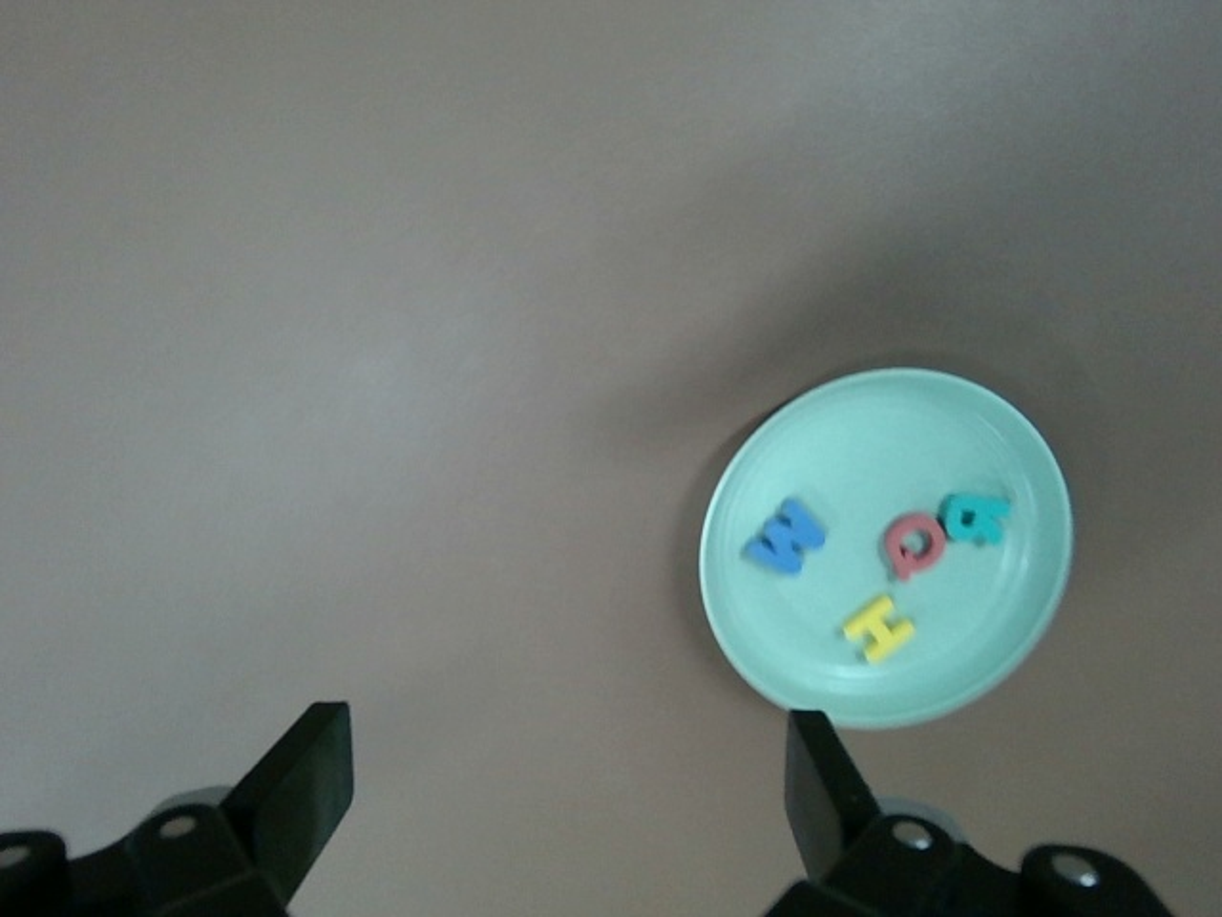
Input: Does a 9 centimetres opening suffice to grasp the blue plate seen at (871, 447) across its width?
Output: nope
